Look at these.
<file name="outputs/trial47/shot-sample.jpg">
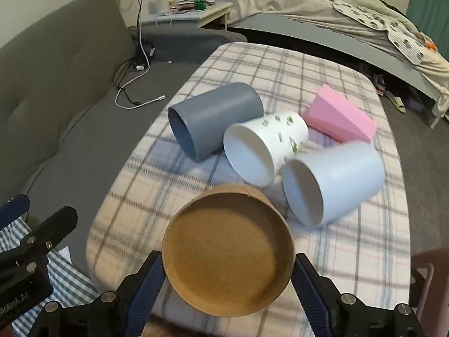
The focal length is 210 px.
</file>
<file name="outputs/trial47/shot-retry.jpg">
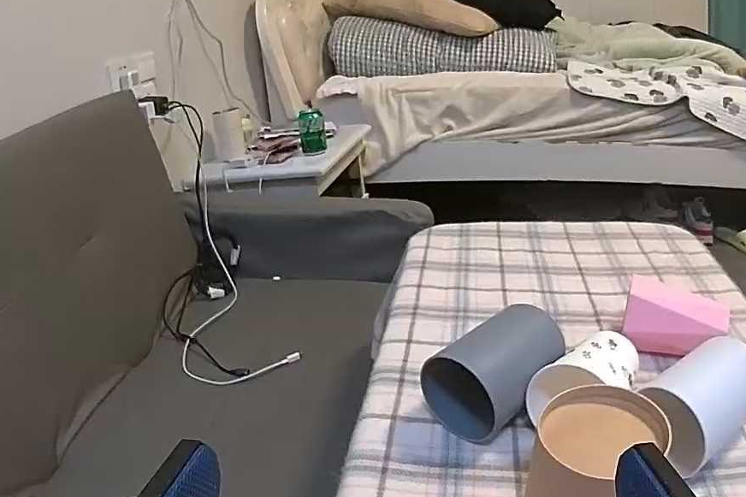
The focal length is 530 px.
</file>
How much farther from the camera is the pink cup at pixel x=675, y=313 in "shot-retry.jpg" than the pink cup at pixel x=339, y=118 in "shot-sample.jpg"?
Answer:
0.173 m
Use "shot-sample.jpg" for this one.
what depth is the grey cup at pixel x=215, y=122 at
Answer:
about 0.216 m
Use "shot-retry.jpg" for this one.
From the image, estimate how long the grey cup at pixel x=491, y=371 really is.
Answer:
about 0.117 m
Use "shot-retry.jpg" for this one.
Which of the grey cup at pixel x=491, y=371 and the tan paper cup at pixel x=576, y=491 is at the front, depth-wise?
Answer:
the tan paper cup
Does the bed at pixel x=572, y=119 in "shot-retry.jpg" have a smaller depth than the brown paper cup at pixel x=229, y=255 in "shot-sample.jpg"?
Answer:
no
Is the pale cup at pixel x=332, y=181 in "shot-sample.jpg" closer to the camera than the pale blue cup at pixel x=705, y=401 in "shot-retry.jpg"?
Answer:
yes
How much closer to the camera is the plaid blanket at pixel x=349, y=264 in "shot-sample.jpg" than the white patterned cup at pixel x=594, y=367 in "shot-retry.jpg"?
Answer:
0.140 m
